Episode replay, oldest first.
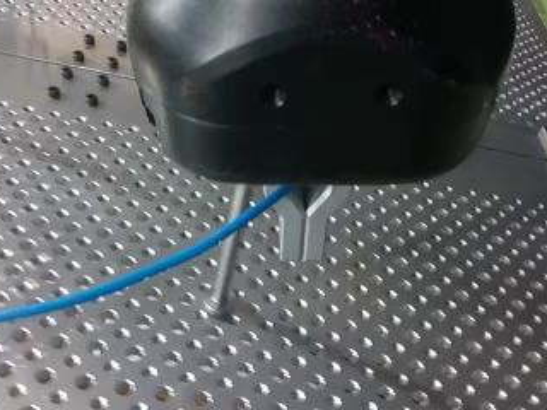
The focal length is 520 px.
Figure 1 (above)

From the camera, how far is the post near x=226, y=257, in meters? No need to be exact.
0.27 meters
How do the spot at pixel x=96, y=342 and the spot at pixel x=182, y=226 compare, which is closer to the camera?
the spot at pixel x=96, y=342
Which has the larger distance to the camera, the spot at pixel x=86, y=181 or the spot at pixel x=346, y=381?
the spot at pixel x=86, y=181
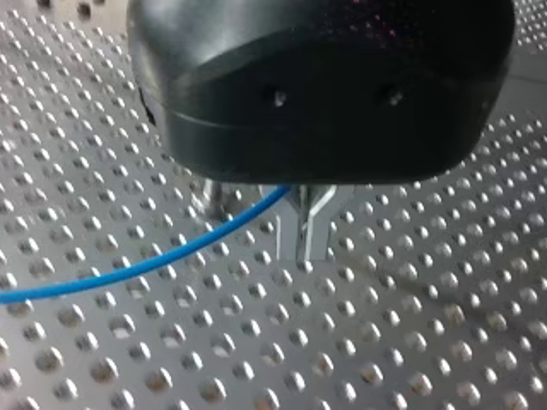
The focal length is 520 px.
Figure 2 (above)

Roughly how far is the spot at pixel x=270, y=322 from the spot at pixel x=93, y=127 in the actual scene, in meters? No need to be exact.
0.15 meters
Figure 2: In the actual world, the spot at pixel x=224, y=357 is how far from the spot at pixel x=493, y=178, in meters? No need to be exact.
0.21 meters
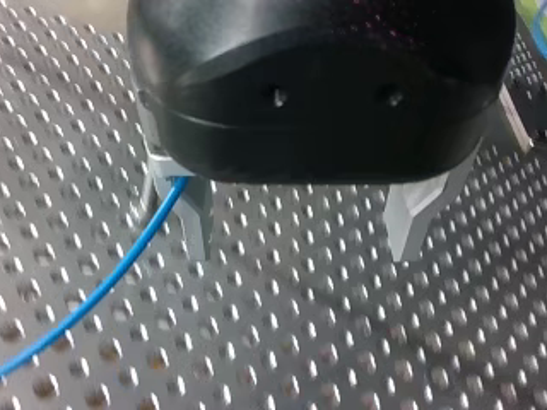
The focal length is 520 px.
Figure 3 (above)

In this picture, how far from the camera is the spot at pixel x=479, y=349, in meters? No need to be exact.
0.28 meters
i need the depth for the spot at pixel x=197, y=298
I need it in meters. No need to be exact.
0.25 meters
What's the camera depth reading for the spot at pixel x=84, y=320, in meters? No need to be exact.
0.22 meters
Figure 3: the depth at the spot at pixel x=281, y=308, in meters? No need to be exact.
0.26 meters
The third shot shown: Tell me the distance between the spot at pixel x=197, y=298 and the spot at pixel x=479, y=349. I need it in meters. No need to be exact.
0.16 meters
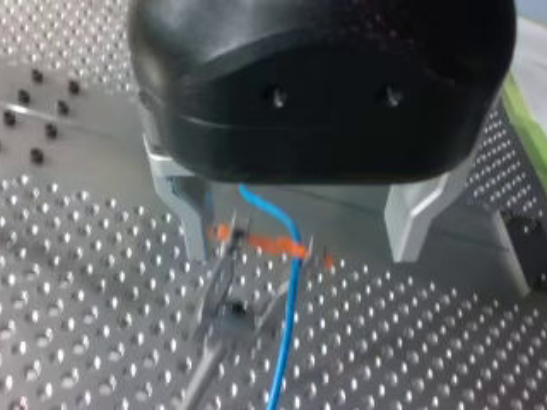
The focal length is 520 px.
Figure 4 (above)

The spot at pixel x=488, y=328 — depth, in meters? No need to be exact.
0.42 meters
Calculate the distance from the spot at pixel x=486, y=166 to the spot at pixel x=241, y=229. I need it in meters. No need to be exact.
0.50 meters
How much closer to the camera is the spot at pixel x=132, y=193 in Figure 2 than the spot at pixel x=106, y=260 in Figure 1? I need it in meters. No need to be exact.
0.06 meters
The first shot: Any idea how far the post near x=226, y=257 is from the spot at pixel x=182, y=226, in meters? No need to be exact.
0.08 meters
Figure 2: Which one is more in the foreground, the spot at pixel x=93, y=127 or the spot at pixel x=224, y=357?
the spot at pixel x=224, y=357
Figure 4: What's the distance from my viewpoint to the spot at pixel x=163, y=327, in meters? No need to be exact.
0.32 meters
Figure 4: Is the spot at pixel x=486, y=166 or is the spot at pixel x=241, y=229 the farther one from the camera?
the spot at pixel x=486, y=166
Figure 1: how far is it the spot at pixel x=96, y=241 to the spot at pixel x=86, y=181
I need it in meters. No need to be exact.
0.06 meters
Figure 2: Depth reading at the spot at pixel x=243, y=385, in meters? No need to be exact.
0.19 meters
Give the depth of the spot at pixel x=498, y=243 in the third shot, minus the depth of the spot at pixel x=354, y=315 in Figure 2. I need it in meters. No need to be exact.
0.12 meters
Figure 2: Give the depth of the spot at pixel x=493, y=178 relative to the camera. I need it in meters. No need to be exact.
0.32 meters
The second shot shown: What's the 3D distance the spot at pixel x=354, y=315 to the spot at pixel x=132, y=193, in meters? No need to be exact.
0.12 meters
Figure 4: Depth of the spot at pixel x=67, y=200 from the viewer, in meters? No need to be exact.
0.36 meters
